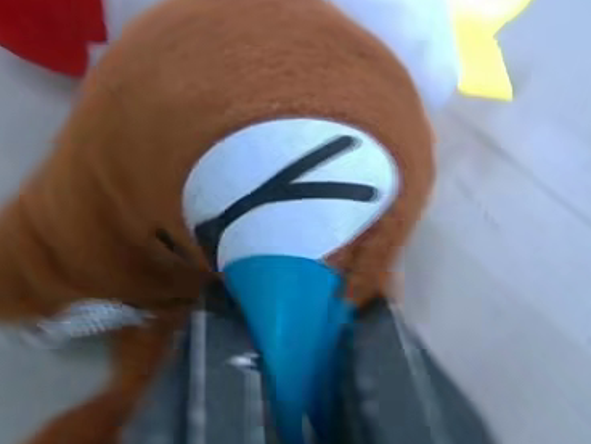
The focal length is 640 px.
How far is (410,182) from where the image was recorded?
85 mm

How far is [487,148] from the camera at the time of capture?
0.593ft

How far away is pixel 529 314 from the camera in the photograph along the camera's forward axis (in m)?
0.155

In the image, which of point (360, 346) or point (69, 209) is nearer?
point (360, 346)

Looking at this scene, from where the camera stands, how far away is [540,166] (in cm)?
18.3

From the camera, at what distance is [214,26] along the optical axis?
83 mm

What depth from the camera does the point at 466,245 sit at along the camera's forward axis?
161mm

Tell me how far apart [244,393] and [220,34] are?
0.152ft

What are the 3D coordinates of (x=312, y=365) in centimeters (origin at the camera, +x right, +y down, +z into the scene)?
(0.2, 1.6, 7.2)

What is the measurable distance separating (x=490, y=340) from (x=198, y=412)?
3.97 inches

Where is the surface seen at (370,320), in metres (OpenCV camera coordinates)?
(0.008, 0.011, 0.075)

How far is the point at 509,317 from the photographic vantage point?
15.3cm

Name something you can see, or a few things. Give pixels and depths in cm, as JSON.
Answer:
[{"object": "brown plush toy", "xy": [177, 155], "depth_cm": 8.1}]

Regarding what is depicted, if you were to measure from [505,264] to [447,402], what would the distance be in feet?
0.323

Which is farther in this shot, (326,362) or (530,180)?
(530,180)

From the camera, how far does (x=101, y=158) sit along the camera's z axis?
0.089 metres

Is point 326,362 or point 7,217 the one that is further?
point 7,217

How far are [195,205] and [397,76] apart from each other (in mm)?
33
